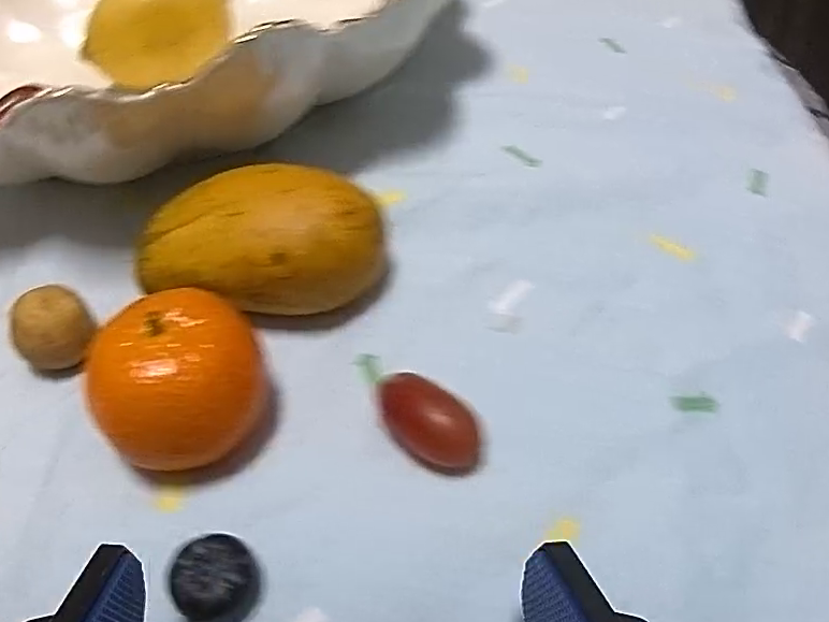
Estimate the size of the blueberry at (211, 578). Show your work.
Actual span: about 2.2 cm
Opposite edges: (180, 547), (248, 615)
Span in the image = sqrt((248 - 180)^2 + (615 - 547)^2) = 96 px
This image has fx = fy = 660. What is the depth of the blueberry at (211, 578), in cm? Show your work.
Depth = focal length * actual span / span in the image = 660 * 2.2 / 96 = 15.1 cm
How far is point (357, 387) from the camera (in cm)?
17.9
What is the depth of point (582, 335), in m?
0.180
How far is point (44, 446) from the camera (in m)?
0.176
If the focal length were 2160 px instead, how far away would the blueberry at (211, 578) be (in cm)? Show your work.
Depth = focal length * actual span / span in the image = 2160 * 2.2 / 96 = 49.5 cm
